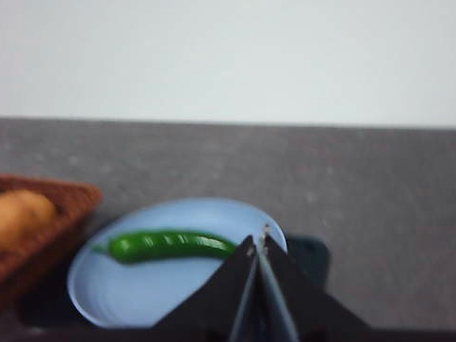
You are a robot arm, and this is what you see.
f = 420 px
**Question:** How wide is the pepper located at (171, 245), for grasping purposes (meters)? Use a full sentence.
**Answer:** The span of the pepper located at (171, 245) from edge to edge is 0.029m.

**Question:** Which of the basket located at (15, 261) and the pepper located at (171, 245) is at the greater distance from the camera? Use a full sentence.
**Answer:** For the basket located at (15, 261) versus the pepper located at (171, 245), the deeper object is the pepper.

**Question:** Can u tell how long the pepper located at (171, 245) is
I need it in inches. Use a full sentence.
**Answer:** The longest visible dimension of the pepper located at (171, 245) is 4.8in.

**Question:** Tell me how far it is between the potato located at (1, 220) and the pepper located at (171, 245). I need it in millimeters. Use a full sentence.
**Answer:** A straight line from the potato located at (1, 220) to the pepper located at (171, 245) would be 167mm long.

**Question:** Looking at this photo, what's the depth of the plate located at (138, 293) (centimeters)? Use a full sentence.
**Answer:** Seen from the camera, the plate located at (138, 293) lies at a depth of 39.1cm.

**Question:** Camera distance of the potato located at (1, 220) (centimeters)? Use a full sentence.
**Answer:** The potato located at (1, 220) appears at a camera distance of 41.8cm.

